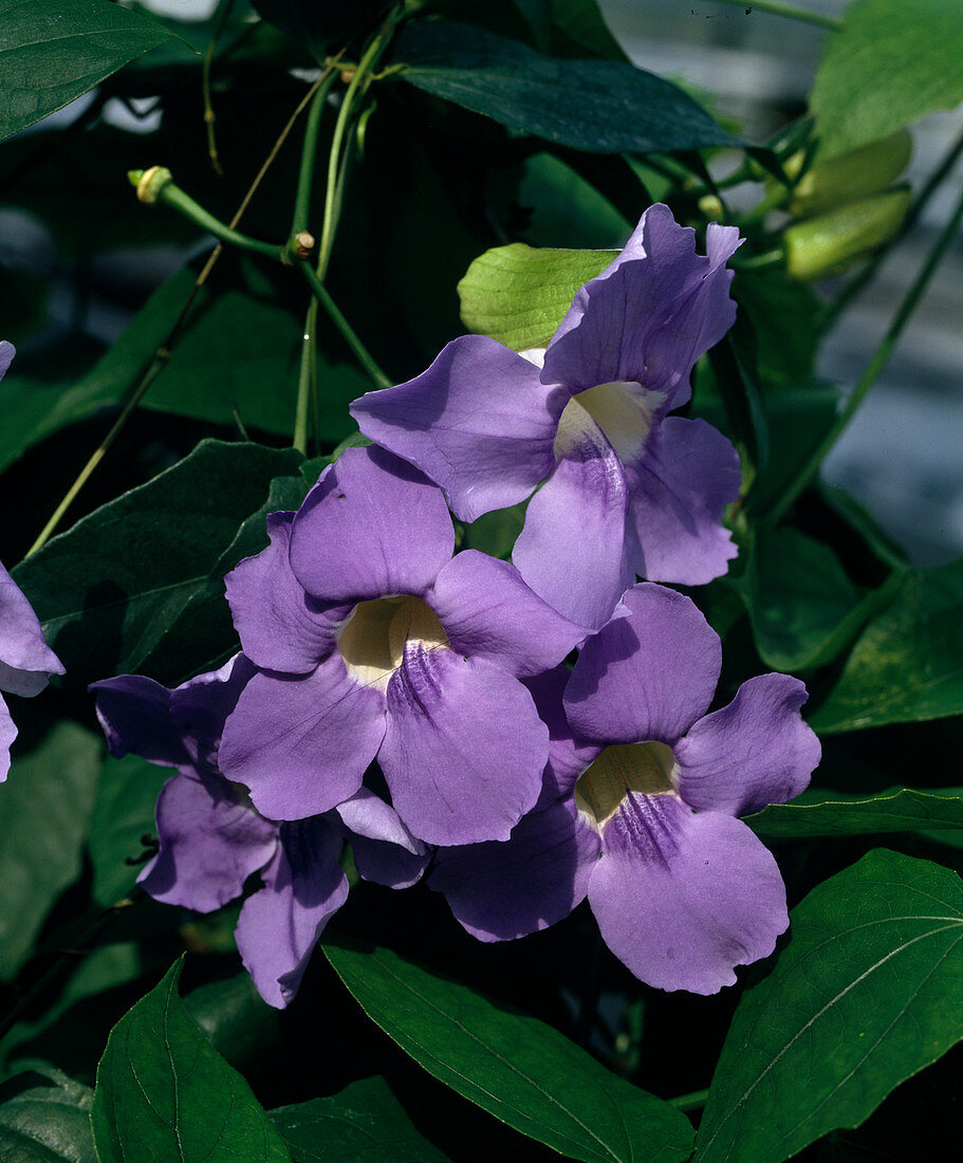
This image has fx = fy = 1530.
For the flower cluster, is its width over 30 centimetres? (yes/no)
No.

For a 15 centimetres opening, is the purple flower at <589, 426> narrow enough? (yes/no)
Yes.

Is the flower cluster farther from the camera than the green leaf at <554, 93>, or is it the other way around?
green leaf

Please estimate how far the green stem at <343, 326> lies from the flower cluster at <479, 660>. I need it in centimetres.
8.4

